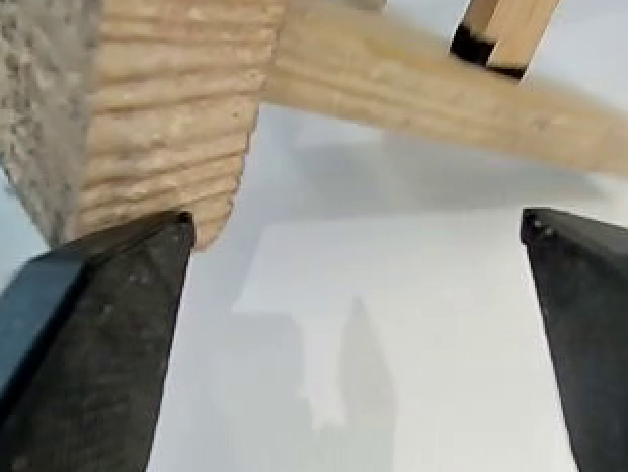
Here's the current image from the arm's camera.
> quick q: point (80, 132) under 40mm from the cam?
No
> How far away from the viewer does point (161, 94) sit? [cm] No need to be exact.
Depth: 10cm.
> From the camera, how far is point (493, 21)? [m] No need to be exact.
It's roughly 0.18m from the lens.
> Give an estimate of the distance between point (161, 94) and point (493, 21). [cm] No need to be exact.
About 12cm apart.
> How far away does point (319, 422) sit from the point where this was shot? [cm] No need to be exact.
The depth is 21cm.
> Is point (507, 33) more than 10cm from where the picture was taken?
Yes
